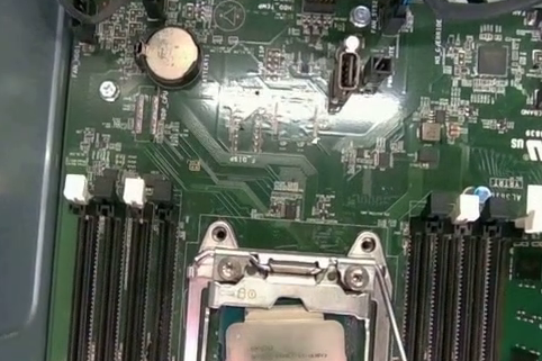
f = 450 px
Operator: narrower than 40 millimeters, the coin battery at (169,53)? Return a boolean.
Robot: True
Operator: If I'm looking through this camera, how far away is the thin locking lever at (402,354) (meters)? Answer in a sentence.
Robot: The z-distance from the camera to the thin locking lever at (402,354) is 0.164 meters.
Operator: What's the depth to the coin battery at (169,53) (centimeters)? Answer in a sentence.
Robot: From the viewpoint of this photo, the coin battery at (169,53) is 16.6 centimeters away.
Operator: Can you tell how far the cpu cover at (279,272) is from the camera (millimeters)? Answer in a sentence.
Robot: From the lens, the cpu cover at (279,272) is about 163 millimeters away.
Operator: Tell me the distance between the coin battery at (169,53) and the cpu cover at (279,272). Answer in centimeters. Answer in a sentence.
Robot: In the real scene, the coin battery at (169,53) and the cpu cover at (279,272) are separated by 9.1 centimeters, point to point.
